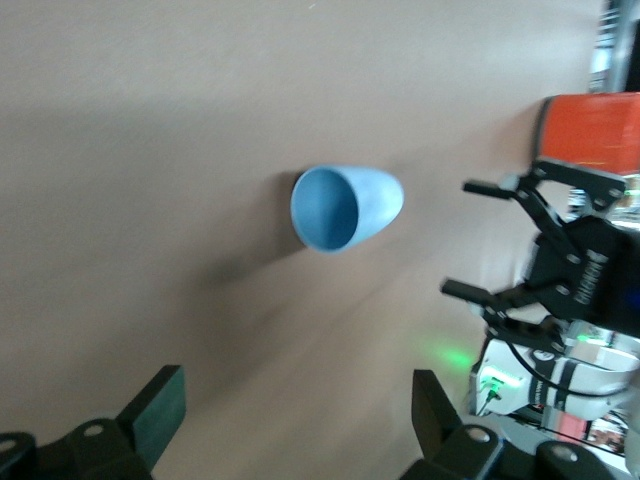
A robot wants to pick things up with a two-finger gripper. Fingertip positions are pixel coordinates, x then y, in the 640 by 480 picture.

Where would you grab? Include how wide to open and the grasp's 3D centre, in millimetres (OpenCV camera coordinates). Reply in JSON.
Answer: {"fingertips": [[355, 245], [365, 158]], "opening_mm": 86, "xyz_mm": [37, -41, 382]}

